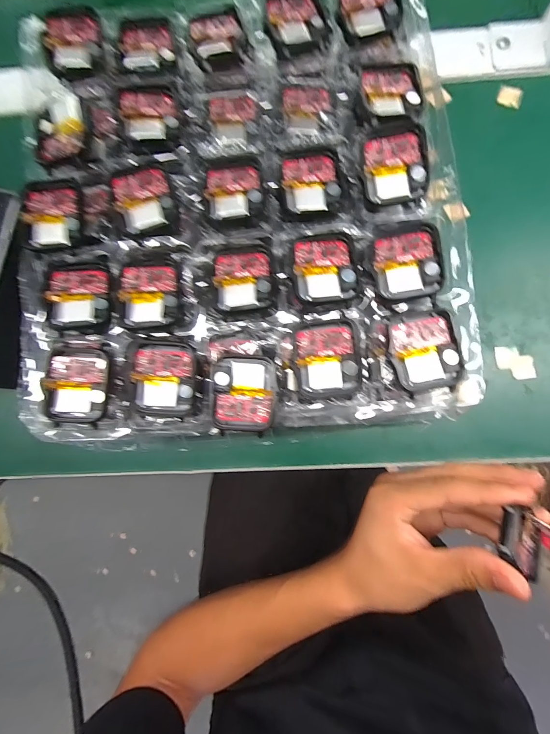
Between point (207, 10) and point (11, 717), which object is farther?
point (11, 717)

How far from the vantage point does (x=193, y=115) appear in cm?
21.4

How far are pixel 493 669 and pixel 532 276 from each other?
37.8 centimetres

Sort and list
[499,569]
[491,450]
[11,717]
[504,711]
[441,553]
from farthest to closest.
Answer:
[11,717], [504,711], [491,450], [441,553], [499,569]

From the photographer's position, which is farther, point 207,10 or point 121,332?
point 207,10

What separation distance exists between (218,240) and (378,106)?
0.420ft

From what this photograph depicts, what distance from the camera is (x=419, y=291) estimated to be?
0.175 metres

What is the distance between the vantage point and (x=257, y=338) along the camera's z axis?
0.192 meters

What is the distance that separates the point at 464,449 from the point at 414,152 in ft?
0.635

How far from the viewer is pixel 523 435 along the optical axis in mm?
214

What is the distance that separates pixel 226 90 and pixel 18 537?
3.679ft

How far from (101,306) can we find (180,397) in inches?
2.88

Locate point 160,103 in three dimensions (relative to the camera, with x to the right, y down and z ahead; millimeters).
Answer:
(-72, -166, 210)

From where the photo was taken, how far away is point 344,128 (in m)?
0.202

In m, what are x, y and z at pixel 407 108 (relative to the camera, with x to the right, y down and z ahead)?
(0.080, -0.155, 0.194)

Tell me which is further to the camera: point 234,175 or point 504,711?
point 504,711

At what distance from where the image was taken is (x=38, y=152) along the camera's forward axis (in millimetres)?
208

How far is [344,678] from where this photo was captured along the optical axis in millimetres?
280

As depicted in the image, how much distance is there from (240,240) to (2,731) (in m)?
1.451

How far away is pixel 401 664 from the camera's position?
27.4cm

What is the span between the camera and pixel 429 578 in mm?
187

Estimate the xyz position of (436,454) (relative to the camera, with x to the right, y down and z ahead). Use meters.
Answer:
(0.116, 0.063, 0.220)

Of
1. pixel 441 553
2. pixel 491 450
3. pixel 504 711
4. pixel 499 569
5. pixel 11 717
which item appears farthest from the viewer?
pixel 11 717
